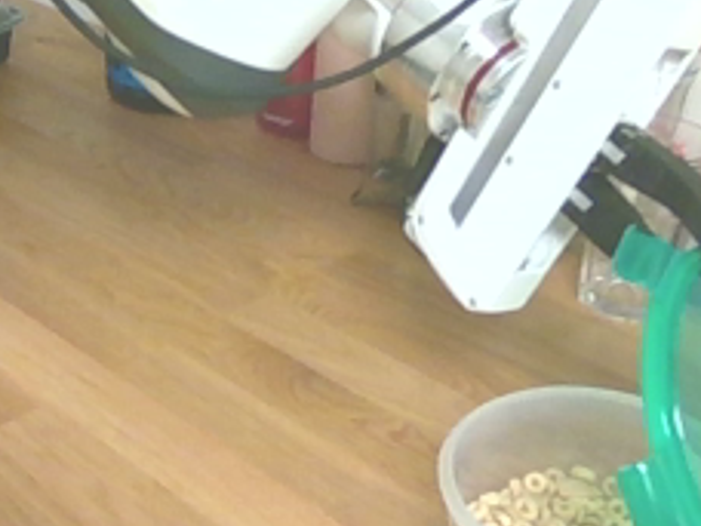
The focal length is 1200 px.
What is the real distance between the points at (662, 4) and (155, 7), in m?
0.228
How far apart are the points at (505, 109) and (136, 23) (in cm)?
19.1
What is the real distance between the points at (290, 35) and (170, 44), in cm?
6.2
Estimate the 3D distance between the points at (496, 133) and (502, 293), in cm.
8.2
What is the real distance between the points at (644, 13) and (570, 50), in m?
0.041
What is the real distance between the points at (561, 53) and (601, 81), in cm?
2.7
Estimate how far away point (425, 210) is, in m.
0.647
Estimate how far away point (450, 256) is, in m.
0.635
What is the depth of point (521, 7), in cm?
57.8
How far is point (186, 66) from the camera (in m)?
0.586
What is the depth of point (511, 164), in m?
0.601
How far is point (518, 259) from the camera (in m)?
0.604
